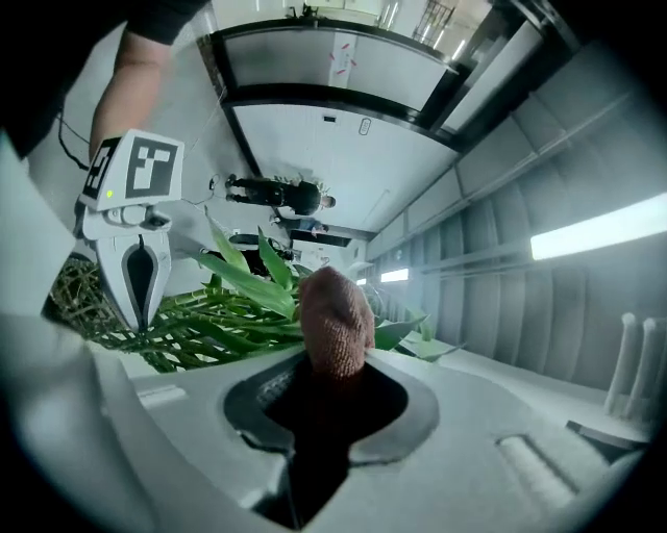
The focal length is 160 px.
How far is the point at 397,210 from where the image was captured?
11.407 feet

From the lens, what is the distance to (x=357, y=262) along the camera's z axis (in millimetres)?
5070

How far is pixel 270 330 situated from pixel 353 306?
192 mm

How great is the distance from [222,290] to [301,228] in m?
4.42

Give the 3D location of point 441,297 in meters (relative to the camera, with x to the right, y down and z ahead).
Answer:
(1.642, 0.487, 2.145)

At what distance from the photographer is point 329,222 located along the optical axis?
4.56 metres

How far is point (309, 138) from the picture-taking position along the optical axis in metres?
1.90

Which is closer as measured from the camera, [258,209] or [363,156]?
[363,156]

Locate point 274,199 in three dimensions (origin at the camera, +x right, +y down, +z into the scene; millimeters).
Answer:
(-886, -974, 2118)

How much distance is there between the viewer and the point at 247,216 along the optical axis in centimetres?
283.0

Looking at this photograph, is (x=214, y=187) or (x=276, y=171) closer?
(x=214, y=187)

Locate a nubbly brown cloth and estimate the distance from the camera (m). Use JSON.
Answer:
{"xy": [334, 318], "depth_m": 0.084}

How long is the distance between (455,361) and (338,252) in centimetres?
435.3

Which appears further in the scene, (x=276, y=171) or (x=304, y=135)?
(x=276, y=171)

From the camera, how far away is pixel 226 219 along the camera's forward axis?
7.178ft

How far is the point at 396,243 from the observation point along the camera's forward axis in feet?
10.52

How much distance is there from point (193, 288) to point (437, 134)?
382.8 cm

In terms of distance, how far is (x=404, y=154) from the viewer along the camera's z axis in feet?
6.41
